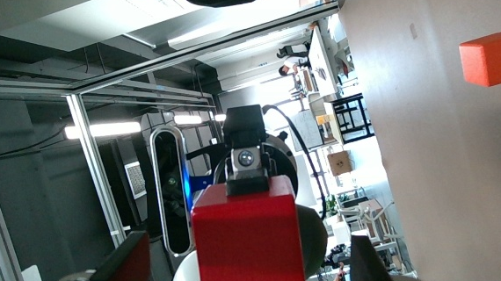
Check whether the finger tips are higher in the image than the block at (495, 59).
nope
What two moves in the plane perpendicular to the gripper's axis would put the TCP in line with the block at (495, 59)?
10.2 inches to the right, 4.0 inches up
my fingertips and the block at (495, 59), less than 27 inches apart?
yep
